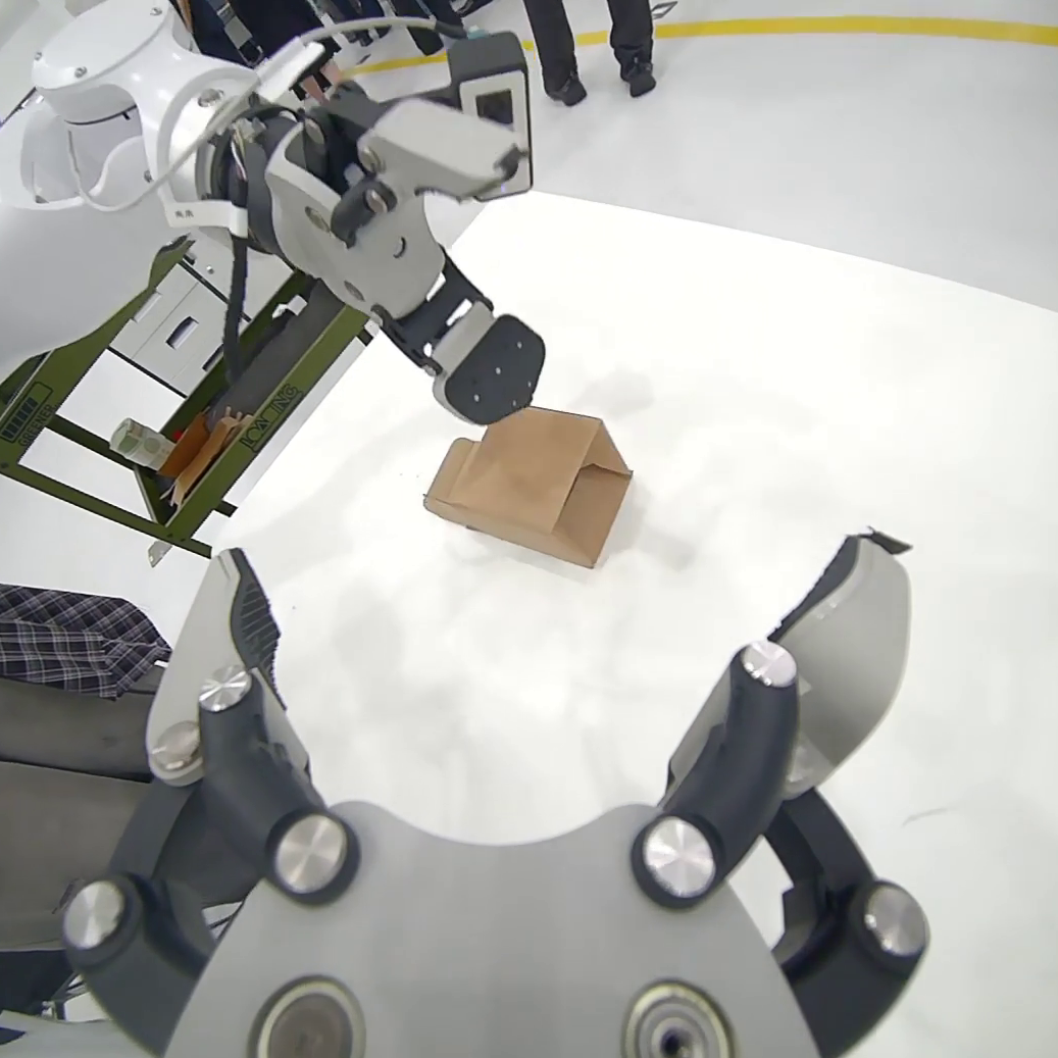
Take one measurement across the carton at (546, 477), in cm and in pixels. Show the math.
Physical size ≈ 13.7 cm
Endpoints: (452, 445), (621, 504)
Size in the image = √((621 - 452)² + (504 - 445)²) = 179 px
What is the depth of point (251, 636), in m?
0.096
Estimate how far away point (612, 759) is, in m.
0.304
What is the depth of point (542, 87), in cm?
189.4
